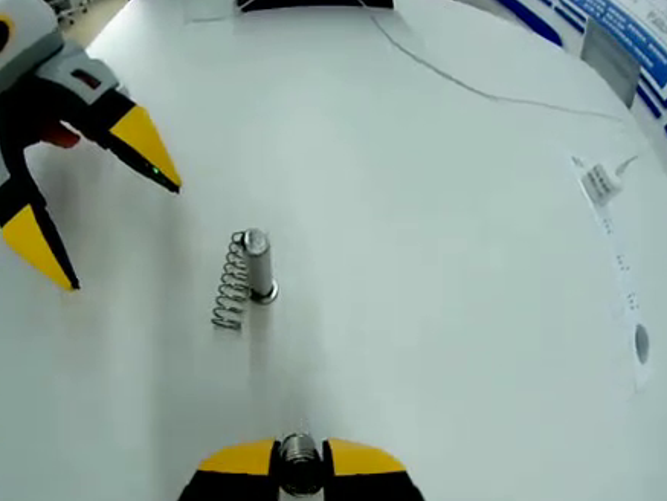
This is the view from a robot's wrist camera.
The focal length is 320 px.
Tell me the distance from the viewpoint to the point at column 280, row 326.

16.2 centimetres.

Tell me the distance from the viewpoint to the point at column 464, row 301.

18.6 centimetres.

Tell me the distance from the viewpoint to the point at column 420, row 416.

15.2 centimetres.

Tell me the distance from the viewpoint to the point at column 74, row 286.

10.6 centimetres.

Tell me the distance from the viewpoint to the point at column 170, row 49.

27.4 centimetres.

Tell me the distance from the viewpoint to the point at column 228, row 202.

19.1 centimetres.

